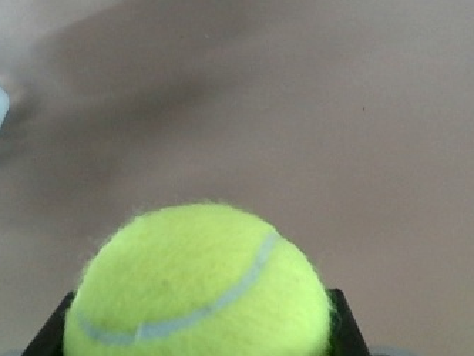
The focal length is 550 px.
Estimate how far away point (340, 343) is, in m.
0.123
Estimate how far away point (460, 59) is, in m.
0.482
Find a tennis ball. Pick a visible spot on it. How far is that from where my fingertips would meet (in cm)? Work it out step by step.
Where the fingertips would meet: pixel (204, 311), depth: about 16.4 cm
Tennis ball: pixel (198, 322), depth: about 10.7 cm
Forward = object depth - fingertip depth = 10.7 - 16.4 = -5.7 cm
Right of the fingertips: about 0.3 cm
Down from the fingertips: about -1.8 cm
Distance = sqrt(forward^2 + right^2 + down^2) = sqrt((-5.7)^2 + 0.3^2 + (-1.8)^2) = 6.0 cm
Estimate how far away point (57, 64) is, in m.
0.539
